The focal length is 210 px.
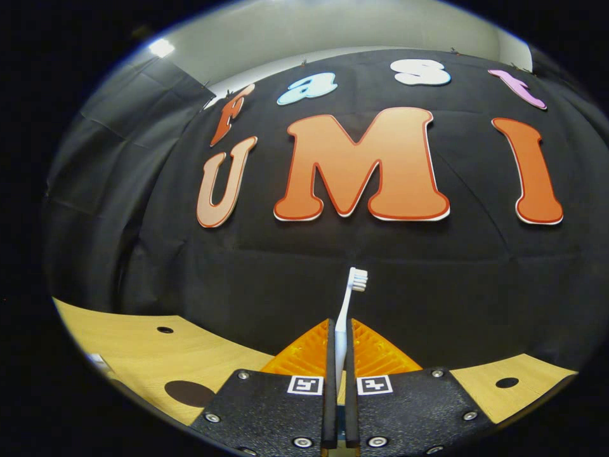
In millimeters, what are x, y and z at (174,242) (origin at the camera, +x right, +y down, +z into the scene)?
(-471, 50, 614)

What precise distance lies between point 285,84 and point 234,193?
1.775 feet

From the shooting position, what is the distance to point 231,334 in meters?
0.477

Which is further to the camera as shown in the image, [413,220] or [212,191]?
[212,191]

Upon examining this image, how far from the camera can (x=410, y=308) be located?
0.301 meters

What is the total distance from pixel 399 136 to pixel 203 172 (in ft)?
2.209

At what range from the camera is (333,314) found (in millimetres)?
364

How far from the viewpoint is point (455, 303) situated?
262mm

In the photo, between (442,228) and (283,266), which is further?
(283,266)

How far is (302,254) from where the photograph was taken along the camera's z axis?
0.415 meters

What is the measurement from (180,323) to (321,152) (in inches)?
28.09

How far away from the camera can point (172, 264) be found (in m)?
0.590

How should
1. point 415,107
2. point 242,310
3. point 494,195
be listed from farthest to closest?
point 242,310, point 415,107, point 494,195

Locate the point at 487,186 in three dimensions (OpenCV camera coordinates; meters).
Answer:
(0.339, -0.096, 0.258)

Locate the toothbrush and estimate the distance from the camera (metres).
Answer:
(342, 325), 0.128 metres

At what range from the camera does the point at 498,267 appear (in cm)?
23.1

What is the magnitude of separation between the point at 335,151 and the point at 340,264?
0.274 m

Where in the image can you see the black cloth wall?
(469, 285)

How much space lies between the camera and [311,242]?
409 mm
